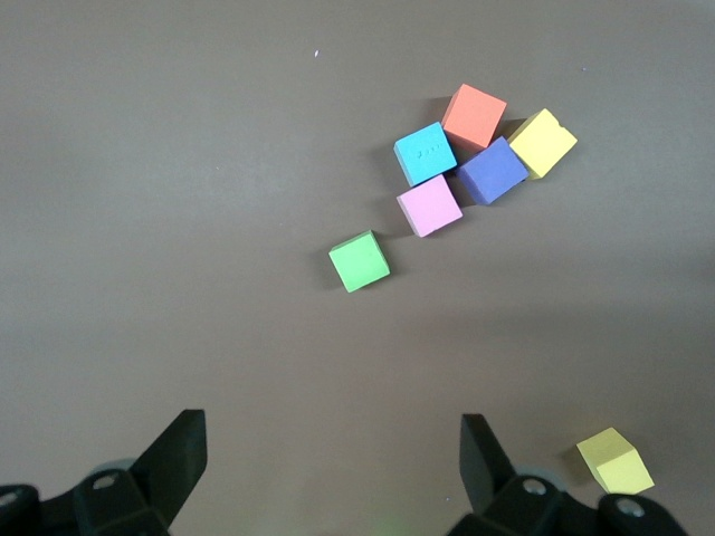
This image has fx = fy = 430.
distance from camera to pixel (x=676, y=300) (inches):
24.5
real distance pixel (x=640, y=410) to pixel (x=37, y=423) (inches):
36.7
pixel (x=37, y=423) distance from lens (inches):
26.6
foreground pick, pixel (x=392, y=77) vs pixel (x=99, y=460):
pixel (x=392, y=77)
